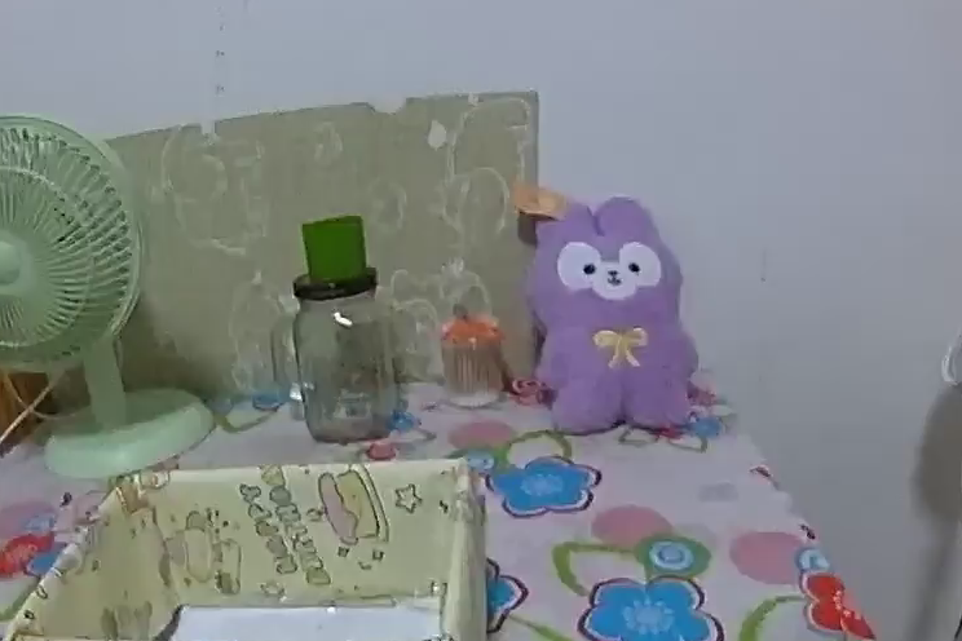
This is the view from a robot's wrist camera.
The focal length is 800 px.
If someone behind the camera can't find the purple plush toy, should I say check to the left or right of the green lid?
right
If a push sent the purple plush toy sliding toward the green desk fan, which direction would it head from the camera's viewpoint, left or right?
left
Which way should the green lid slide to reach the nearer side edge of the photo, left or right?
left
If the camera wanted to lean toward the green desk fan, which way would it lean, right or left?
left
